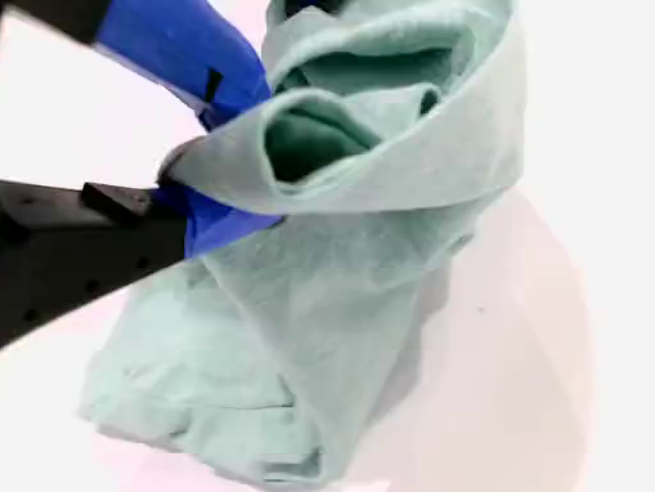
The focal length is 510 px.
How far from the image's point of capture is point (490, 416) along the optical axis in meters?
0.186

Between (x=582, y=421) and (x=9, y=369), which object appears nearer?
(x=582, y=421)

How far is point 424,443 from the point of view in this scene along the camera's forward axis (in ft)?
0.623

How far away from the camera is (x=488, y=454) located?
0.597 feet

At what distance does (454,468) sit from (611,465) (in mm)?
50

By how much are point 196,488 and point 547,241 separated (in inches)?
6.80

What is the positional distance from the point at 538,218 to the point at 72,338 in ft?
0.760

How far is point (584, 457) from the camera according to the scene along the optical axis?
173 millimetres

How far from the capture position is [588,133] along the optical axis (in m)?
0.218

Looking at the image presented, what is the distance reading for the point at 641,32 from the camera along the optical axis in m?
0.230

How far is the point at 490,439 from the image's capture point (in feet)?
0.602

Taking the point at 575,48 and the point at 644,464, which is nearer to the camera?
the point at 644,464

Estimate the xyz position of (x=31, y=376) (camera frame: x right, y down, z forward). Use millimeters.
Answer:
(-153, 68, 255)

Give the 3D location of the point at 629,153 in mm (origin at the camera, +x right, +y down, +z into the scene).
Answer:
(122, -37, 209)

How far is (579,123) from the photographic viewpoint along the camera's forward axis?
22.2 cm
